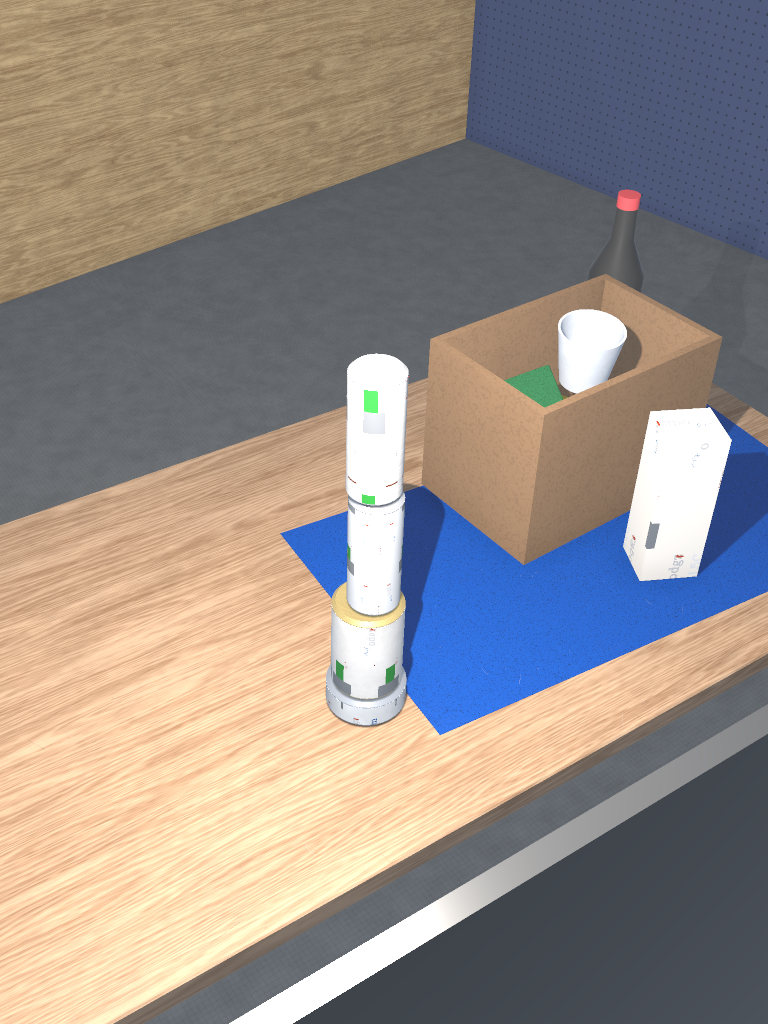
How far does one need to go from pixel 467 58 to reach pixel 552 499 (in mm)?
3650

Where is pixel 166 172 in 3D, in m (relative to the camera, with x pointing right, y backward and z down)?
(-0.705, -3.888, -1.101)

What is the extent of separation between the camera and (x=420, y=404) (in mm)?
1734

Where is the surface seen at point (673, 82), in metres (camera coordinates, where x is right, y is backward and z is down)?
(0.978, -4.051, -1.451)

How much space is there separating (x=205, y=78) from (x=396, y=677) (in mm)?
3073

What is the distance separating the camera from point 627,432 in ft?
4.761

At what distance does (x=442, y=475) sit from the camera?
1536mm

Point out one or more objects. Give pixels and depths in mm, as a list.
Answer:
- box (675, 492): 1365 mm
- cup (592, 335): 1519 mm

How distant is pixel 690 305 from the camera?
12.486ft

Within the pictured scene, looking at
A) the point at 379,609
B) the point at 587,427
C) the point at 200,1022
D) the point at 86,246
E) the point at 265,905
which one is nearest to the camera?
the point at 265,905

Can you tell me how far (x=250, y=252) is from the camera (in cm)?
400.2

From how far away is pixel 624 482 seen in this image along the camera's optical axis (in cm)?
150.8

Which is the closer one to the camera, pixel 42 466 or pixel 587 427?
pixel 587 427

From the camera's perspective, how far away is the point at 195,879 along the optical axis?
1.104 m

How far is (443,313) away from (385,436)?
2.737 meters

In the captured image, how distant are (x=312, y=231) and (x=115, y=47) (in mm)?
903

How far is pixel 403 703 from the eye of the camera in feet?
4.169

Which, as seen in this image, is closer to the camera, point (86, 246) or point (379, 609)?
point (379, 609)
